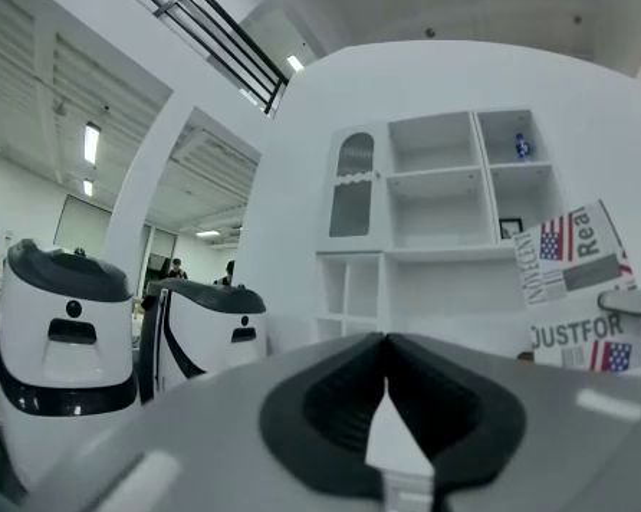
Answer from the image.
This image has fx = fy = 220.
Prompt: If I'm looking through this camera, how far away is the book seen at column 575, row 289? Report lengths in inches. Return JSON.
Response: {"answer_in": 7.1}

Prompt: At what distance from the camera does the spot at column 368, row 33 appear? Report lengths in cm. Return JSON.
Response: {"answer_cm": 290.2}

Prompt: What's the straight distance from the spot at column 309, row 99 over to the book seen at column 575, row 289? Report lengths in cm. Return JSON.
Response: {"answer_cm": 245.9}

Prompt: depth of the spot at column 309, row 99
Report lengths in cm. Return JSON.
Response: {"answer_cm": 192.5}

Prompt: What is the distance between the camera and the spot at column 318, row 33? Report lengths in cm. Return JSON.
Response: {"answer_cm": 254.0}

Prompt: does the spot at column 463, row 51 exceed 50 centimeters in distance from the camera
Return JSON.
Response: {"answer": true}

